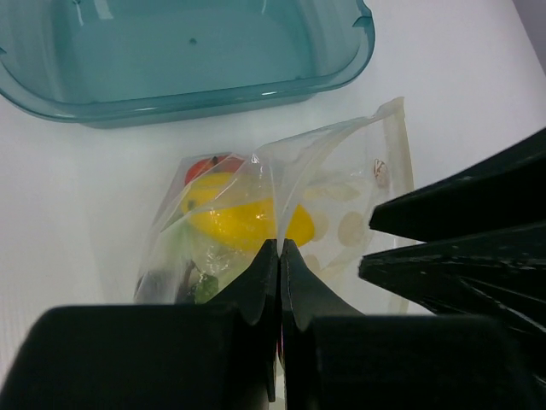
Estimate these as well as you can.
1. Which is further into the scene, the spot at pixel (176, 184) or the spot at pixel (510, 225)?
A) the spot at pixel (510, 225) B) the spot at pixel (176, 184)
B) the spot at pixel (176, 184)
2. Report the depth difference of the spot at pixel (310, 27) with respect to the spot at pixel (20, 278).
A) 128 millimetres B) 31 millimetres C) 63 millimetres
A) 128 millimetres
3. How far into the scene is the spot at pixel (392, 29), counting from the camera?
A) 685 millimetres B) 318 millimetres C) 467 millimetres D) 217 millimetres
C) 467 millimetres
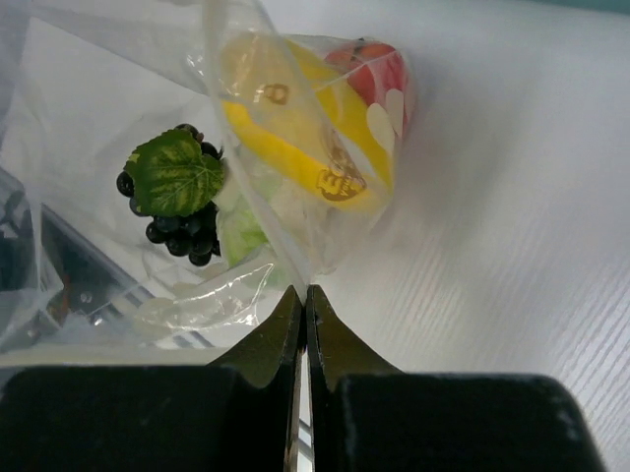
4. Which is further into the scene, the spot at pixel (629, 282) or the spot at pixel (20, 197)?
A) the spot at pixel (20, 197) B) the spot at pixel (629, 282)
A) the spot at pixel (20, 197)
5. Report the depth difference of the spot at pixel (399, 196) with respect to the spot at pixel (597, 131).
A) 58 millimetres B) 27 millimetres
A) 58 millimetres
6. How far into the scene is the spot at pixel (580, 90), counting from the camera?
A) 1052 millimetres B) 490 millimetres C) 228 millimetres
C) 228 millimetres
